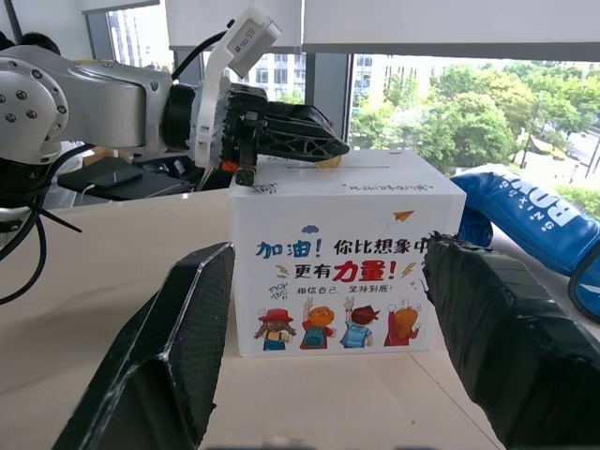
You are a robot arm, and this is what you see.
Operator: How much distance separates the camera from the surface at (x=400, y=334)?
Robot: 283 millimetres.
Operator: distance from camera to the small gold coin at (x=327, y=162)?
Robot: 299 millimetres.
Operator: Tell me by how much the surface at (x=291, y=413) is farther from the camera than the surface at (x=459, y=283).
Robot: 173 millimetres.
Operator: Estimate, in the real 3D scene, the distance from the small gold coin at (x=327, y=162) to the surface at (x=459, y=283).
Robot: 225 millimetres.
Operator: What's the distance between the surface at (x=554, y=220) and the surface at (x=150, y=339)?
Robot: 428 millimetres.
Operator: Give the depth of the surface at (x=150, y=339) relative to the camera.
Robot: 62 millimetres.
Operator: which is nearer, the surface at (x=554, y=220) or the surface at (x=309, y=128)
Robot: The surface at (x=309, y=128).
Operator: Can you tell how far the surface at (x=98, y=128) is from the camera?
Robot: 251 millimetres.
